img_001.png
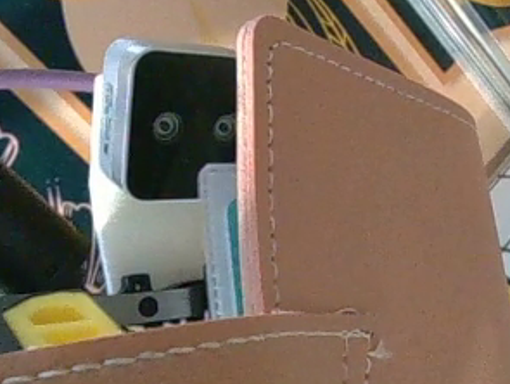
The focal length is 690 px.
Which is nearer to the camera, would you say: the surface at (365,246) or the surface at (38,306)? Should be the surface at (365,246).
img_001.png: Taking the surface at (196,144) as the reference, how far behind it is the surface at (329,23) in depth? Estimated 63.4 cm.
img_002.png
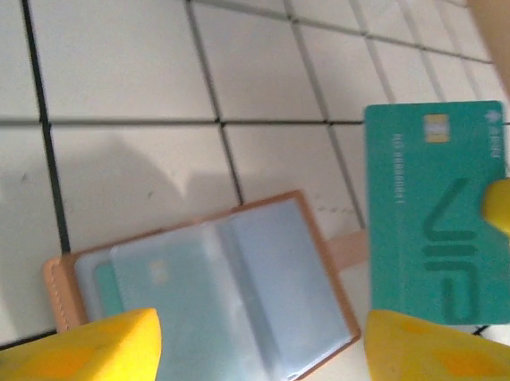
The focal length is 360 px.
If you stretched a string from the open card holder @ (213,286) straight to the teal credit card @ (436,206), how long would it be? That's roughly 11.5 cm.
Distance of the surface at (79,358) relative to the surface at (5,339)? The distance is about 10.0 cm.
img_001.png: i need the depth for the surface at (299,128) 9.9 cm.
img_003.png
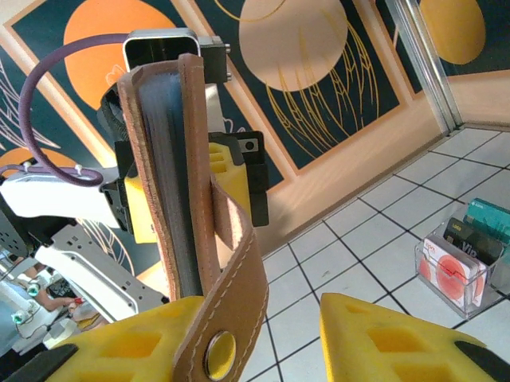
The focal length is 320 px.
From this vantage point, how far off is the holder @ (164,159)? It's 9.0 cm away.
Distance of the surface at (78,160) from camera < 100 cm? Yes
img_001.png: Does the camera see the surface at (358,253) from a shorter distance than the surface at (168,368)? No
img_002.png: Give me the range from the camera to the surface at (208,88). The surface at (208,88) sits about 23.6 cm away.
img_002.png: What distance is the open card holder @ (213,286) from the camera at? Maybe 18.7 cm.
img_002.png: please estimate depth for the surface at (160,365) 15.8 cm, roughly.
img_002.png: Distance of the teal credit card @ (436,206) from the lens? 13.5 cm from the camera.
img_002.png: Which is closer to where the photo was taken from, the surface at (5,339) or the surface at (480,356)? Looks like the surface at (480,356).
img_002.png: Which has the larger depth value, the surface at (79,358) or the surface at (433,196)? That would be the surface at (433,196).
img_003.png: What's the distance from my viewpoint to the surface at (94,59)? Approximately 68.0 cm.
